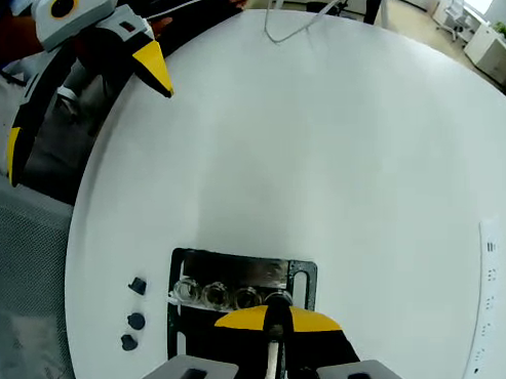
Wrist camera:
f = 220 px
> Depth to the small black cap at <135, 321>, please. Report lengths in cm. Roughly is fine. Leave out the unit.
16
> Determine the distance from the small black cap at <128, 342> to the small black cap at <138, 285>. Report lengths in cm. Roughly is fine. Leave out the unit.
7
